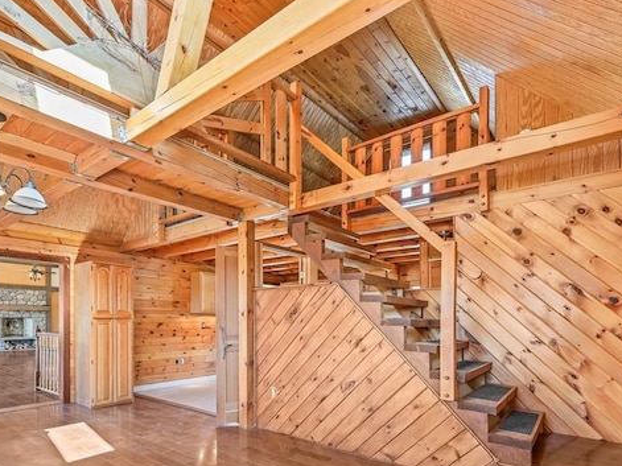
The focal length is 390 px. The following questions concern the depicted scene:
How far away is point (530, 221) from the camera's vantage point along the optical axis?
368cm

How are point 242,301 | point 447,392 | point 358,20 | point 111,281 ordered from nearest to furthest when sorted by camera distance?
point 358,20, point 447,392, point 242,301, point 111,281

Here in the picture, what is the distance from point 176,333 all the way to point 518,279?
230 inches

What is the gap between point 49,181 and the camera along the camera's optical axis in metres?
3.80

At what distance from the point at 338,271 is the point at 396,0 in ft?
8.93

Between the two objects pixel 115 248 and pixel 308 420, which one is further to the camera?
pixel 115 248

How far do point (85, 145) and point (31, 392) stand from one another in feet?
17.7

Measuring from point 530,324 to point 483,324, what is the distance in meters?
0.39

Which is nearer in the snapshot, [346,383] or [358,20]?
[358,20]

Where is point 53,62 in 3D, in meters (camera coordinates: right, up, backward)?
(-1.43, 0.94, -2.04)

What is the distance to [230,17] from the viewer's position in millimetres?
3969

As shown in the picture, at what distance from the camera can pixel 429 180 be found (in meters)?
3.37

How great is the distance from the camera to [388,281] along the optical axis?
4.28 m

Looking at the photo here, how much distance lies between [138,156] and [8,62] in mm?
862

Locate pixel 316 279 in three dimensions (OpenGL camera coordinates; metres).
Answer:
(0.06, -0.68, -5.74)

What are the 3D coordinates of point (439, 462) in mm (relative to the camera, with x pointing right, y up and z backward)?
(985, -1792, -3127)

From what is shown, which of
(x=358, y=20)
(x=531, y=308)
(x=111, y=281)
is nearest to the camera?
(x=358, y=20)

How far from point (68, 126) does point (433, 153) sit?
11.3ft

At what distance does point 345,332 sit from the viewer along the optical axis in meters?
3.75

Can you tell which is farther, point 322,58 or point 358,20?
point 322,58

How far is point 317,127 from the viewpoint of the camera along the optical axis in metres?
7.65

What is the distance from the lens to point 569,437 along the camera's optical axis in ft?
10.9

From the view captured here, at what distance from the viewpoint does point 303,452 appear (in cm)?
362
